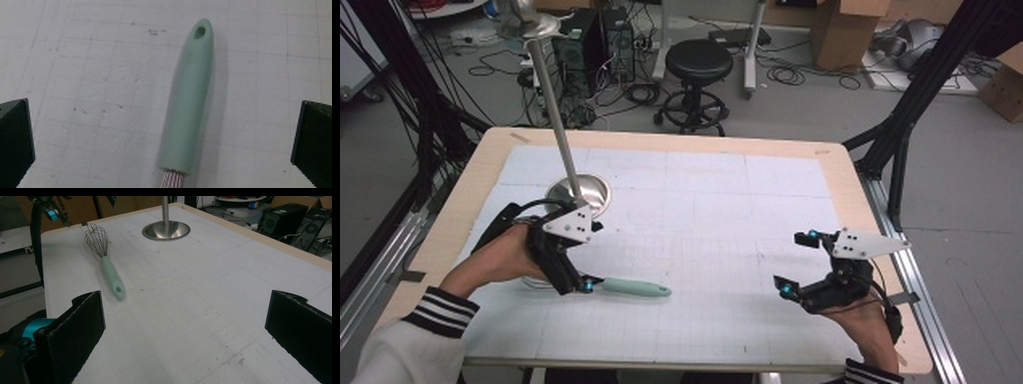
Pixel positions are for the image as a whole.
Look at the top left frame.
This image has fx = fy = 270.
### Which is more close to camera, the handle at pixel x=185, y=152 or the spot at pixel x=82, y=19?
The handle at pixel x=185, y=152

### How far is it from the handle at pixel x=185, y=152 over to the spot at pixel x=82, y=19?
15.8 centimeters

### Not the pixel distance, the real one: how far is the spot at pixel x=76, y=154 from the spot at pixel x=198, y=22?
14.5 centimeters

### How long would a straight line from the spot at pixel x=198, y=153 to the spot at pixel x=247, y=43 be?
10.1 centimeters

